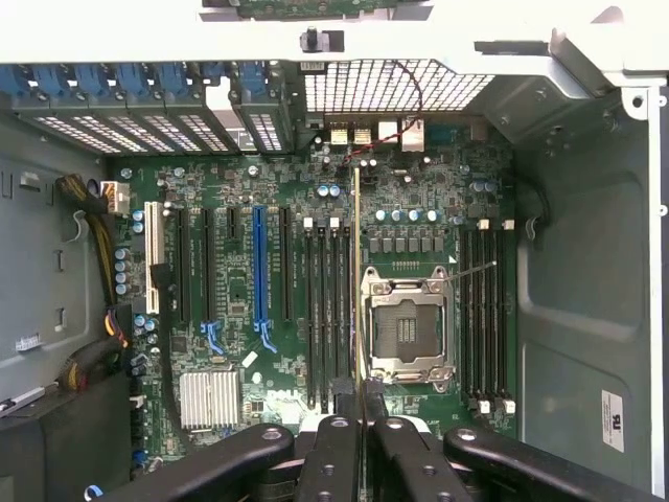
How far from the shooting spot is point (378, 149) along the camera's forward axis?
0.33 metres

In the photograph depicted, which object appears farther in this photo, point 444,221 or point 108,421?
point 444,221

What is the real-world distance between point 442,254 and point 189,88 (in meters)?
0.22

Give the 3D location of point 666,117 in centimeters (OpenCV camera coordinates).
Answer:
(15.3, -6.4, 18.8)

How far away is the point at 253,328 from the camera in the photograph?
321 millimetres

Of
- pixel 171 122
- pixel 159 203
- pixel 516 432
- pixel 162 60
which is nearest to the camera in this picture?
pixel 162 60

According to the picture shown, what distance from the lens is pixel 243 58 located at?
0.18 meters

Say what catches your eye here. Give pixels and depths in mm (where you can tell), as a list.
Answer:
- empty processor socket [402,325]: 333 mm
- ram [356,271]

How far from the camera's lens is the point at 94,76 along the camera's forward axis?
206 mm

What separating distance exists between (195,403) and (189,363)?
31mm

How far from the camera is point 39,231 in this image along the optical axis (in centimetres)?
25.1

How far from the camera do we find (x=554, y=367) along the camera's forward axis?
0.951 ft

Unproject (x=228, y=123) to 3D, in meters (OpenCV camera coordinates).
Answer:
(-0.066, -0.083, 0.256)

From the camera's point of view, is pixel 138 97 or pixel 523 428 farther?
pixel 523 428

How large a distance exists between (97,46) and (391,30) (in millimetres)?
129

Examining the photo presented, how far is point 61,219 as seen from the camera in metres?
0.27

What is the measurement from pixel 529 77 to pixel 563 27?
0.081 feet

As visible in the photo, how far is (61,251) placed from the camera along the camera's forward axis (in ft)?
0.89
